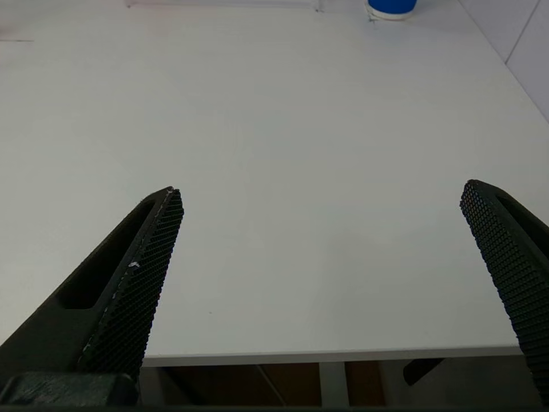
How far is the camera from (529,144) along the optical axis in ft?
1.04

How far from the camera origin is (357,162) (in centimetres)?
29.9

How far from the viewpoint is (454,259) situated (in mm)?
242

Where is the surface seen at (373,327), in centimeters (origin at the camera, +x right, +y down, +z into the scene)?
(5.8, 7.1, 21.3)

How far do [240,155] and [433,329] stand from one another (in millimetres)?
187

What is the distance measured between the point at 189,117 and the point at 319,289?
0.19 m

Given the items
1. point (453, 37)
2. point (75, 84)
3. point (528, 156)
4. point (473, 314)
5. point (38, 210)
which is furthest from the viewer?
point (453, 37)

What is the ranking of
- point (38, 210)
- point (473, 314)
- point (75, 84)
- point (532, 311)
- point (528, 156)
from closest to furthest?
point (532, 311), point (473, 314), point (38, 210), point (528, 156), point (75, 84)

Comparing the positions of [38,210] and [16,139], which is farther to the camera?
[16,139]

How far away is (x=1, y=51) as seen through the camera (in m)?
0.39

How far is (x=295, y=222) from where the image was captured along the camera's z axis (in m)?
0.26

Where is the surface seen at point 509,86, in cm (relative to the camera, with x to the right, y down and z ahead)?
(24.3, -12.4, 37.2)

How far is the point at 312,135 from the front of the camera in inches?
12.52

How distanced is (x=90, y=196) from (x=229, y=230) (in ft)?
0.35

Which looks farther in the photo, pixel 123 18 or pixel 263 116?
pixel 123 18

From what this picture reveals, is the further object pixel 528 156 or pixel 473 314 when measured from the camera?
pixel 528 156

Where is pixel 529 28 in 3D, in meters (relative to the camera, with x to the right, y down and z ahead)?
(0.255, -0.177, 0.358)

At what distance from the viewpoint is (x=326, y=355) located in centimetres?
20.6

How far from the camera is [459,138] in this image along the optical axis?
319 millimetres

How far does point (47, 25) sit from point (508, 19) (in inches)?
20.12

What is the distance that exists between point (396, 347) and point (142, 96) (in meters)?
0.30

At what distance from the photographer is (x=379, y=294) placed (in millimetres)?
226

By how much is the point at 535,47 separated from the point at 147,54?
389 mm
